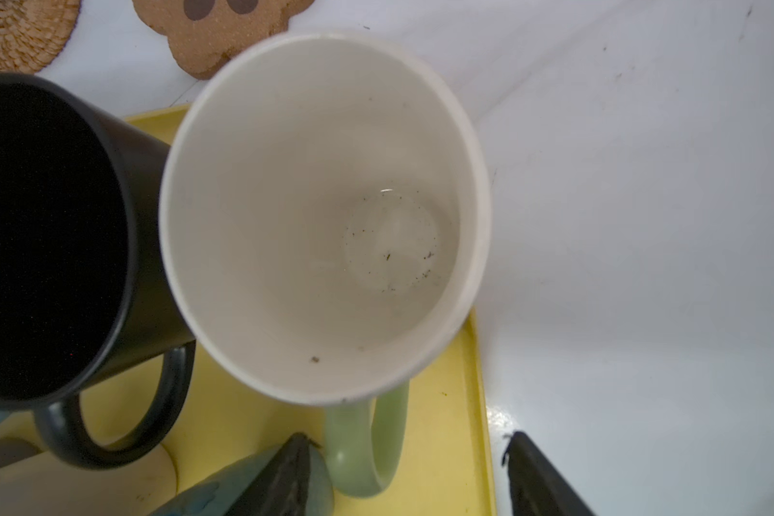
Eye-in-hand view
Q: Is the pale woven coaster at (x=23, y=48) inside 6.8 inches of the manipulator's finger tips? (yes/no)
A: No
